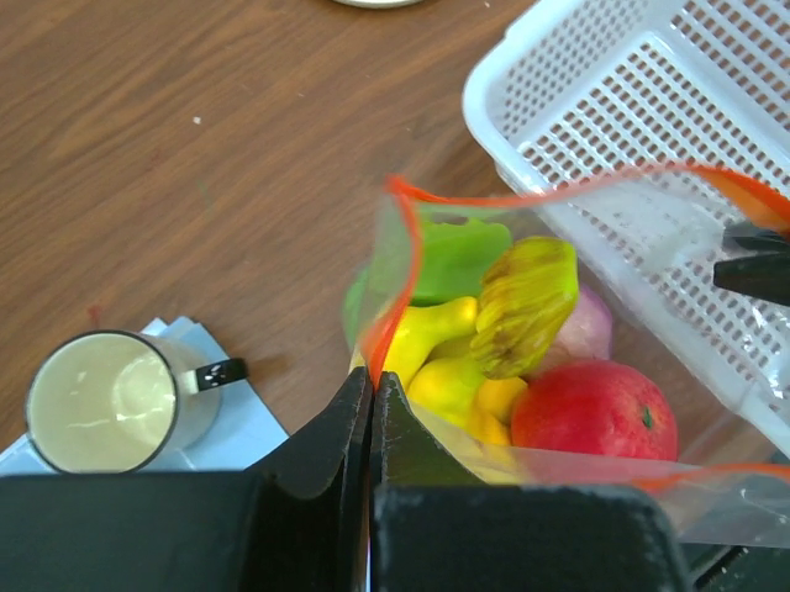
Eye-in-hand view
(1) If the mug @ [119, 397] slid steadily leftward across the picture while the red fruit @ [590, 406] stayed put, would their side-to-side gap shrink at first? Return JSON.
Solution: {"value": "no"}
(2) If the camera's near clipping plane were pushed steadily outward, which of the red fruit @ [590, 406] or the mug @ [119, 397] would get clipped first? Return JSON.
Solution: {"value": "the red fruit"}
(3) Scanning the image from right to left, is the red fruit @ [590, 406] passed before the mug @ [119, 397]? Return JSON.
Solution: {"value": "yes"}
